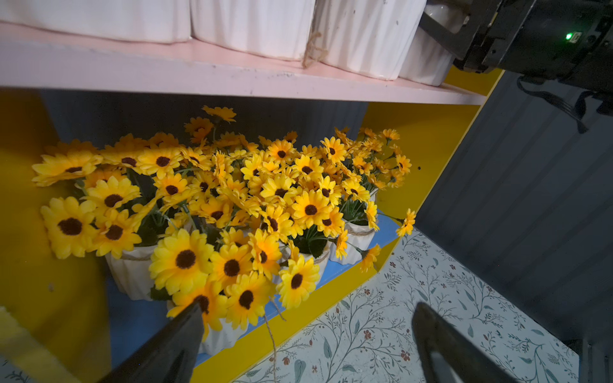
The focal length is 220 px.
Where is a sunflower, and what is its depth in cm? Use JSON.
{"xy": [69, 217], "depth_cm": 14.4}
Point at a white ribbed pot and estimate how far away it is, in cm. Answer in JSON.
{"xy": [135, 20], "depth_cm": 8.5}
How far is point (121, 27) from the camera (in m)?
0.082
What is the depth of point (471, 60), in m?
0.207
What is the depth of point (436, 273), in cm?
59.0
